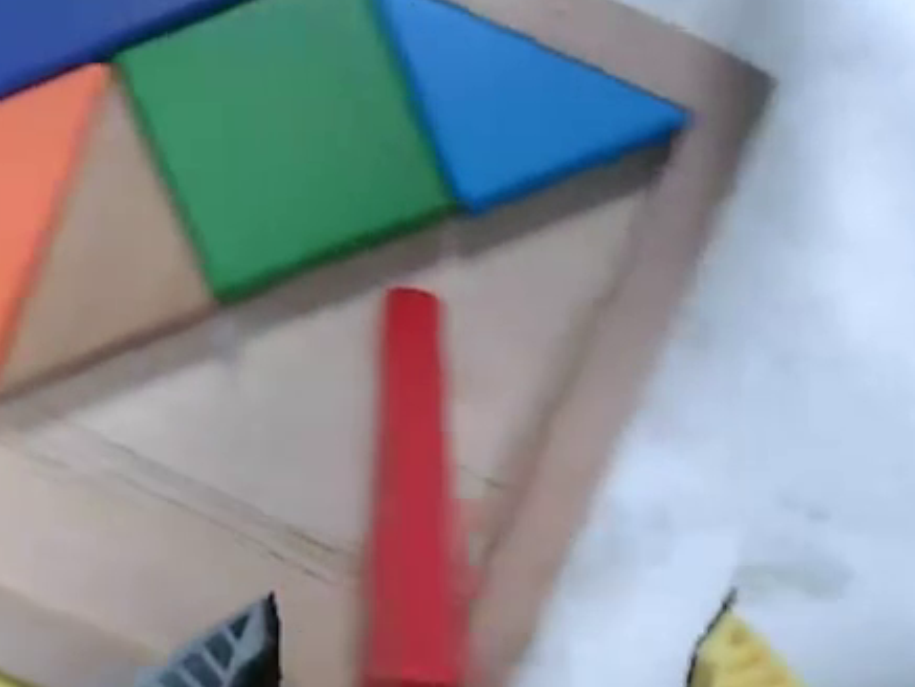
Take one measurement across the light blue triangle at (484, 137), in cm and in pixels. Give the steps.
True size ≈ 2.5 cm
Edge pixels: (457, 197), (530, 37)
Size in pixels = √((530 − 457)² + (197 − 37)²) = 176 px
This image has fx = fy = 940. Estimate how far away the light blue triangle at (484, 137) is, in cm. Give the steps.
Distance = focal length × true size / size in pixels = 940 × 2.5 / 176 = 13.4 cm
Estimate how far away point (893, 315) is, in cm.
14.3
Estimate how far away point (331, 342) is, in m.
0.143
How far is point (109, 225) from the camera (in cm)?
13.5
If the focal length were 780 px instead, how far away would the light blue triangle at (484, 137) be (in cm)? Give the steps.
Distance = focal length × true size / size in pixels = 780 × 2.5 / 176 = 11.1 cm
